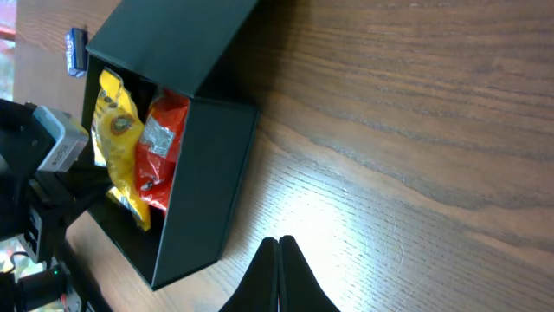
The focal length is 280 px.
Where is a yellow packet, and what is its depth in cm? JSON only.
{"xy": [118, 126], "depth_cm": 27.9}
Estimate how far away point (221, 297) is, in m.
0.317
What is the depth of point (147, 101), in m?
0.344
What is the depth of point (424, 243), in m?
0.192
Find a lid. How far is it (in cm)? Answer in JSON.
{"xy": [164, 38], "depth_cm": 25.3}
